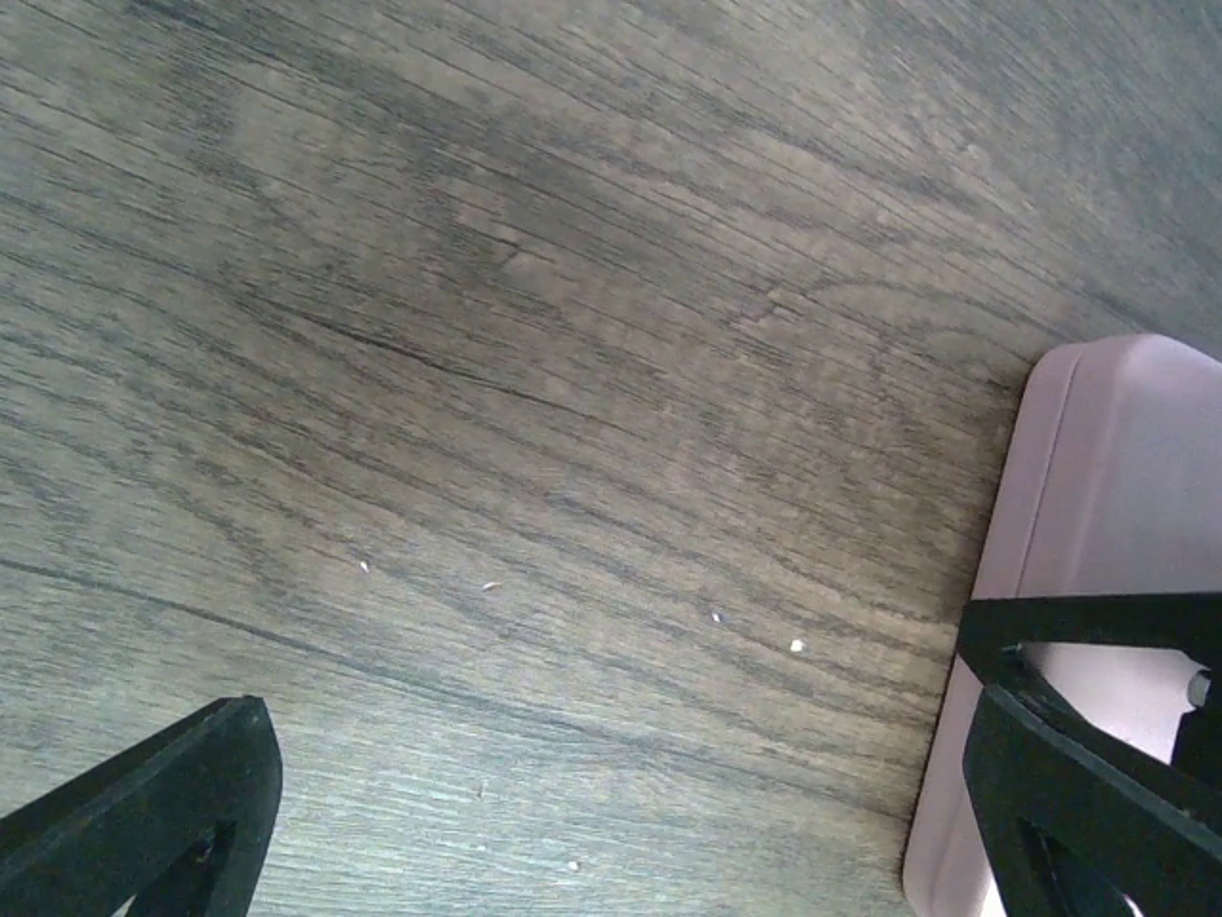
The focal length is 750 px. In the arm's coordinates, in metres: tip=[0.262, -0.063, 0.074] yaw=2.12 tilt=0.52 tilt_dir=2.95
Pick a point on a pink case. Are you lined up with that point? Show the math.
Pink case: at (1110, 497)
Going straight down, the gripper lands at: (507, 614)
Gap right in the image ~ 0.140 m
Gap up in the image ~ 0.021 m
Image right, in the arm's axes = (cos(yaw), sin(yaw)) = (cos(2.12), sin(2.12)) = (-0.522, 0.853)
Image up, in the arm's axes = (-sin(yaw), cos(yaw)) = (-0.853, -0.522)
Move = gap right * image right + gap up * image up = 0.140 * (-0.522, 0.853) + 0.021 * (-0.853, -0.522) = (-0.091, 0.108) m
Goal = tip + move = (0.262, -0.063) + (-0.091, 0.108) = (0.171, 0.045) m
Distance to move = sqrt((-0.091)**2 + 0.108**2) = 0.141 m
Lined up (within 0.02 m)? 0.141 >= 0.02, so no
